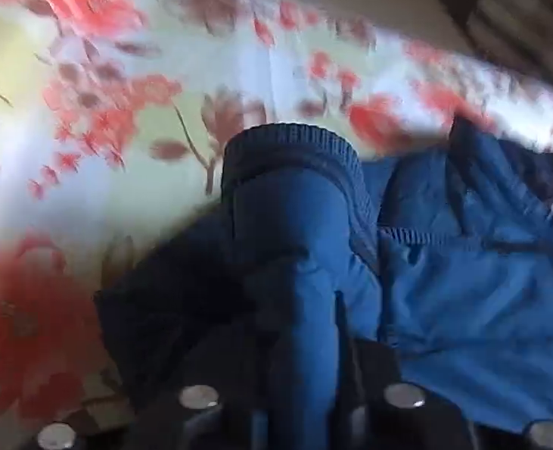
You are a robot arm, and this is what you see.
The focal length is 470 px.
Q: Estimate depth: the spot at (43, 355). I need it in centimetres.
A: 15.1 centimetres
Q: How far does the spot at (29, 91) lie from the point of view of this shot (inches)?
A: 7.7 inches
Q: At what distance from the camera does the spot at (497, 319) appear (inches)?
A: 7.6 inches
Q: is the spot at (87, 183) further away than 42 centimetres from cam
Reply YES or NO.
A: NO
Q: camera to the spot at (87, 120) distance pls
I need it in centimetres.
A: 21.7 centimetres
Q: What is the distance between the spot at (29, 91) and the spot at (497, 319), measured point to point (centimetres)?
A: 24.5 centimetres
